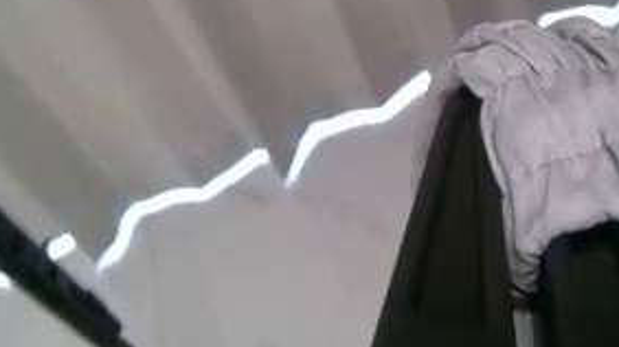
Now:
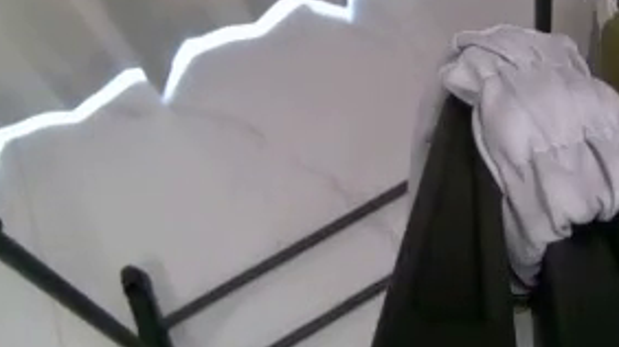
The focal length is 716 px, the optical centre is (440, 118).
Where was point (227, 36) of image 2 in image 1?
[352, 120]
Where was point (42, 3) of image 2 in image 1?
[179, 88]
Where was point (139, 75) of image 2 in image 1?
[264, 157]
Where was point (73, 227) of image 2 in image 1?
[194, 311]
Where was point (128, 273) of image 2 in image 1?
out of view
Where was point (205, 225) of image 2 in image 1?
[322, 318]
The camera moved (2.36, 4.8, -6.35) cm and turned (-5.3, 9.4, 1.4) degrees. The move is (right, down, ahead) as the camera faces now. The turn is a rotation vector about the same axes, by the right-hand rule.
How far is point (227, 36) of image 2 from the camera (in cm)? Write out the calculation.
In image 1: (352, 120)
Lens distortion: small
With the camera's turn undone = (352, 120) rotated by (5.3, -9.4, -1.4) degrees = (228, 56)
Disparity in y = 56 - 36 = 20 px
Pixels from centre = 56 - 118 = -62 px
Depth = (focal length * move down - pixels from centre * move ahead) / disparity = (716 * 4.8 - (-62) * (-6.35)) / 20 = (3436.8 - 393.7) / 20 = 3043.1 / 20 = 152.2 cm
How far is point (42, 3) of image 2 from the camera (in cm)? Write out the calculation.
In image 1: (179, 88)
Lens distortion: small
With the camera's turn undone = (179, 88) rotated by (5.3, -9.4, -1.4) degrees = (32, 25)
Disparity in y = 25 - 3 = 22 px
Pixels from centre = 25 - 118 = -93 px
Depth = (focal length * move down - pixels from centre * move ahead) / disparity = (716 * 4.8 - (-93) * (-6.35)) / 22 = (3436.8 - 590.55) / 22 = 2846.25 / 22 = 129.4 cm
